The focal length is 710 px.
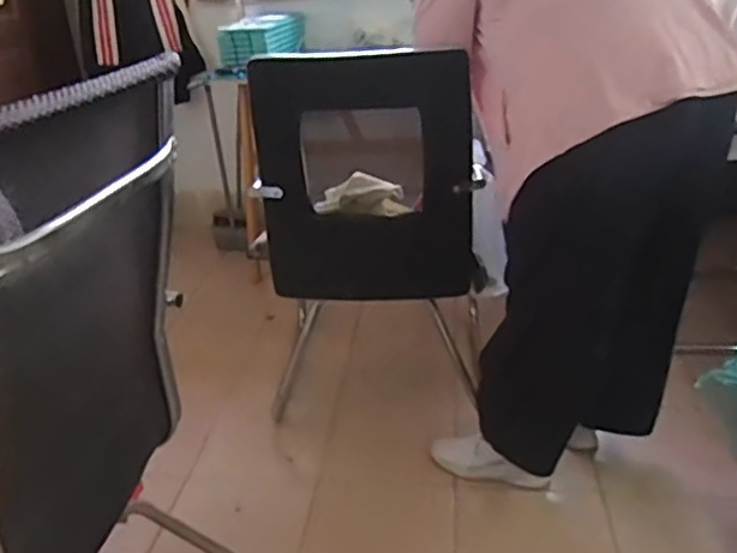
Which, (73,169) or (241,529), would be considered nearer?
(241,529)

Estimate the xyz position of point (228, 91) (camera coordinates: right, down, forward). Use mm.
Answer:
(-459, -606, 2258)

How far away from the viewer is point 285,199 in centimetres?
151.8

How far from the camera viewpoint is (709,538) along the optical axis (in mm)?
1337

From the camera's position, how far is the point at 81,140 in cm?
171.0

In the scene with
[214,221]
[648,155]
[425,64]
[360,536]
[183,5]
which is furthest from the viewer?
[214,221]

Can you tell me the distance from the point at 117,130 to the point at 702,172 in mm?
1417

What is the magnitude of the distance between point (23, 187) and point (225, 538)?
0.95 meters

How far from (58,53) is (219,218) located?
2.745 ft

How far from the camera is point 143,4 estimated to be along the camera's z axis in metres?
2.43

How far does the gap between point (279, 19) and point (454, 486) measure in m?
1.54

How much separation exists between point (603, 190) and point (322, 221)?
0.72m

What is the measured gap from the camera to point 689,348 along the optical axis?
1.72 meters

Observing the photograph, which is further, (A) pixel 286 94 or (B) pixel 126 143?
(B) pixel 126 143

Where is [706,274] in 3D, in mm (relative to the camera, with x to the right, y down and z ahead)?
(812, -9, 1731)

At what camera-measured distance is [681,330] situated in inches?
69.64

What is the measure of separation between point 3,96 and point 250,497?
4.881 feet

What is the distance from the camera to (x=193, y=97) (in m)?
2.51

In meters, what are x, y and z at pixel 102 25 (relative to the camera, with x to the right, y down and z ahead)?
(-0.961, -0.906, 2.464)

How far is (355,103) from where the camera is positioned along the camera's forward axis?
1.39 meters

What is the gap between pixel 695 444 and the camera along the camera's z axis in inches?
63.08

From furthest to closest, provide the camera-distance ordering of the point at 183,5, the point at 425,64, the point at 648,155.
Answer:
the point at 183,5
the point at 648,155
the point at 425,64

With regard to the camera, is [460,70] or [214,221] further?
[214,221]
